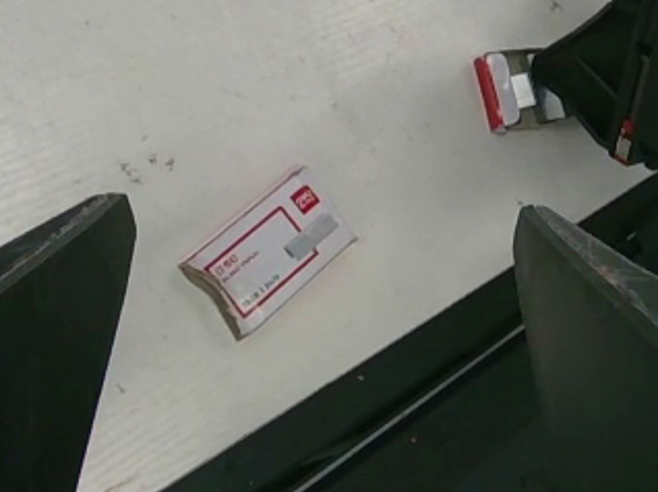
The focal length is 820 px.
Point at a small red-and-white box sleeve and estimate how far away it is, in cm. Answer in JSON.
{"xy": [270, 253], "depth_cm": 33.8}
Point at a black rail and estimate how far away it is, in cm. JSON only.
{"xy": [373, 418], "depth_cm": 35.5}
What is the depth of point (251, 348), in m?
0.338
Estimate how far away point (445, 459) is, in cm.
36.1
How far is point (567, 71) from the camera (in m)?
0.384
